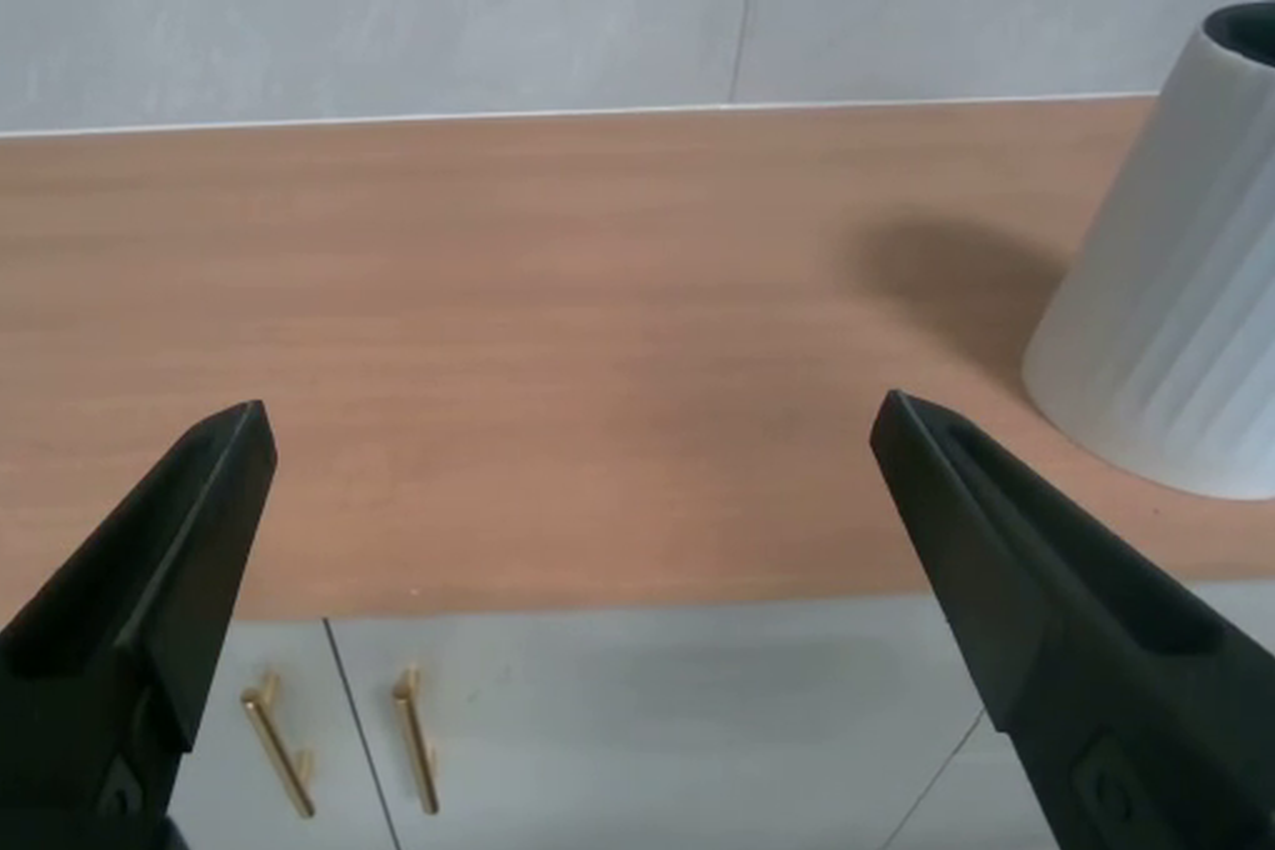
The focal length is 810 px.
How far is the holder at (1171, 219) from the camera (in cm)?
38.3
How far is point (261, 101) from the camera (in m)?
0.773
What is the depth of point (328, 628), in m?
0.376
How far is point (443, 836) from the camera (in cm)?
60.3
